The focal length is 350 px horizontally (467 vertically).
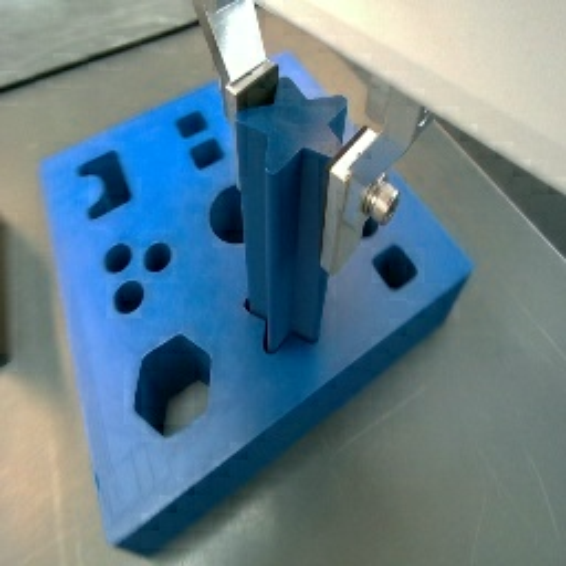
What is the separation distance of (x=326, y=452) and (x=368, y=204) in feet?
0.487

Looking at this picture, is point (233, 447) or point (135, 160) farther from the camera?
point (135, 160)

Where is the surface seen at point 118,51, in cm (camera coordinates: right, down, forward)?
(-19.7, -21.6, 42.6)

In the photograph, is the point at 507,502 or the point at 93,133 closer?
the point at 507,502

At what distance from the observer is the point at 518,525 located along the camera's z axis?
19.9cm

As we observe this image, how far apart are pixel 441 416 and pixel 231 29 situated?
0.211 m

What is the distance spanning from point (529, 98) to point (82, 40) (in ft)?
1.587

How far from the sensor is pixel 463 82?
0.235 feet

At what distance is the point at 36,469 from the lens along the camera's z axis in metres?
0.217

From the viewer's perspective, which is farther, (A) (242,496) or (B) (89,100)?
(B) (89,100)

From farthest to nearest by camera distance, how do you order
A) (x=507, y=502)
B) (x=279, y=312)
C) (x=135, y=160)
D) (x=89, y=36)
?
(x=89, y=36)
(x=135, y=160)
(x=507, y=502)
(x=279, y=312)

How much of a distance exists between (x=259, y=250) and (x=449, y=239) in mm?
144

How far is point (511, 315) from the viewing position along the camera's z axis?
0.845 ft

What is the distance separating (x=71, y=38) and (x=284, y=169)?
1.404ft

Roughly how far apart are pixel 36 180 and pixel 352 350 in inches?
12.78

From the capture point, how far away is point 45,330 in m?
0.260

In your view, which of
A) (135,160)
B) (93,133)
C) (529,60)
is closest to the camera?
(529,60)

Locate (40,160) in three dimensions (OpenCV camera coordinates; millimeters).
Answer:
(-237, -93, 344)

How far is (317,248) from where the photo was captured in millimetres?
137

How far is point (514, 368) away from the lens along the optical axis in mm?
240

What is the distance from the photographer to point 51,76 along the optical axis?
408 mm

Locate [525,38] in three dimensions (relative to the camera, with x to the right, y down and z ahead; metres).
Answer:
(0.046, -0.034, 0.063)

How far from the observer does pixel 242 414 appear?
18.0 cm
